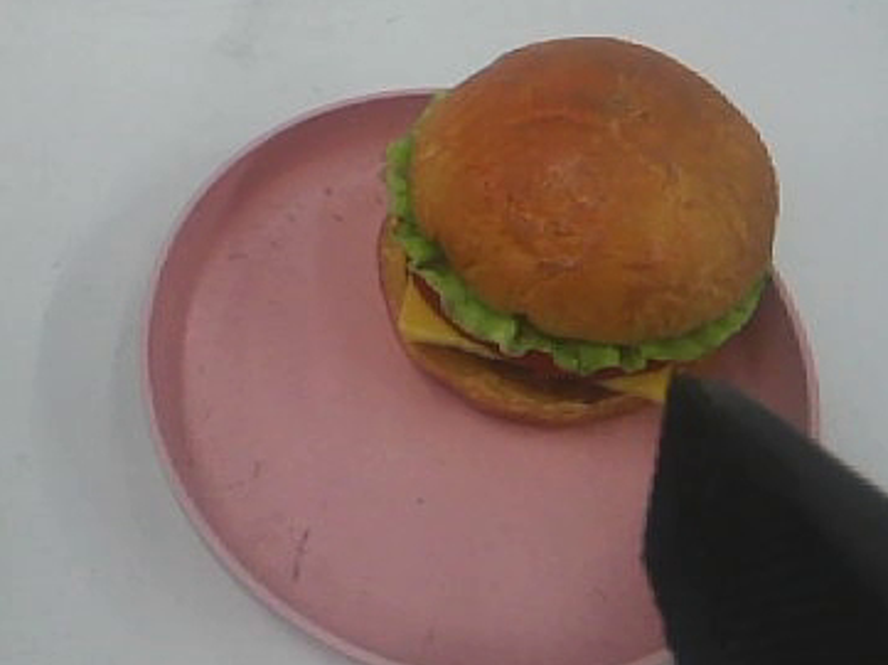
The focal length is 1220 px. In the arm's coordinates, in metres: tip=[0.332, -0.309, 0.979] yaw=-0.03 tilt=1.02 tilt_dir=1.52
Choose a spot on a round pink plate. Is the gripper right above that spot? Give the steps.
Round pink plate: pixel (311, 474)
Going straight down, the gripper lands: below the picture
Error right in the picture ≈ 0.013 m
Error up in the picture ≈ 0.103 m
Picture right, in the arm's axes = (cos(yaw), sin(yaw)) = (cos(-0.03), sin(-0.03)) = (1.000, -0.030)
Picture up, in the arm's axes = (-sin(yaw), cos(yaw)) = (0.030, 1.000)
Move = error right * picture right + error up * picture up = 0.013 * (1.000, -0.030) + 0.103 * (0.030, 1.000) = (0.016, 0.103) m
Goal = tip + move = (0.332, -0.309) + (0.016, 0.103) = (0.348, -0.206) m
Distance to move = sqrt(0.016^2 + 0.103^2) = 0.104 m
Lined up (within 0.02 m)? 0.104 >= 0.02, so no
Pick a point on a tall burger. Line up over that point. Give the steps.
Tall burger: pixel (584, 225)
Going straight down, the gripper lands: below the picture
Error right in the picture ≈ 0.083 m
Error up in the picture ≈ 0.137 m
Picture right, in the arm's axes = (cos(yaw), sin(yaw)) = (cos(-0.03), sin(-0.03)) = (1.000, -0.030)
Picture up, in the arm's axes = (-sin(yaw), cos(yaw)) = (0.030, 1.000)
Move = error right * picture right + error up * picture up = 0.083 * (1.000, -0.030) + 0.137 * (0.030, 1.000) = (0.087, 0.135) m
Goal = tip + move = (0.332, -0.309) + (0.087, 0.135) = (0.419, -0.174) m
Distance to move = sqrt(0.087^2 + 0.135^2) = 0.161 m
Lined up to begin with (within 0.02 m)? 0.161 >= 0.02, so no
